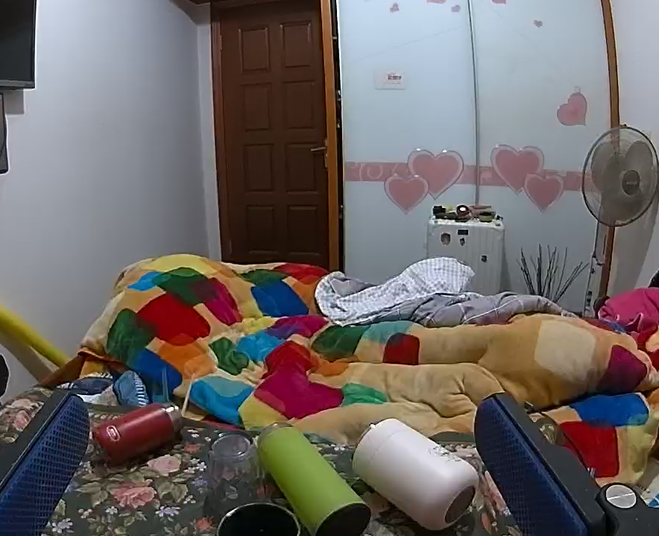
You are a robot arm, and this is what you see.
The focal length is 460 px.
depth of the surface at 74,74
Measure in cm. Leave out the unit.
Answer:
171
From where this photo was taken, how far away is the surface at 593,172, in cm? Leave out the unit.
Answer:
166
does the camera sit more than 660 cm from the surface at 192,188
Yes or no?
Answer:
No.
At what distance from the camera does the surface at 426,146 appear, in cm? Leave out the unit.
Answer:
229
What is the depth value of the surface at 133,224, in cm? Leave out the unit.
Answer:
232
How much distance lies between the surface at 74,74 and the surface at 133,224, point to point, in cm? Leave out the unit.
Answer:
89
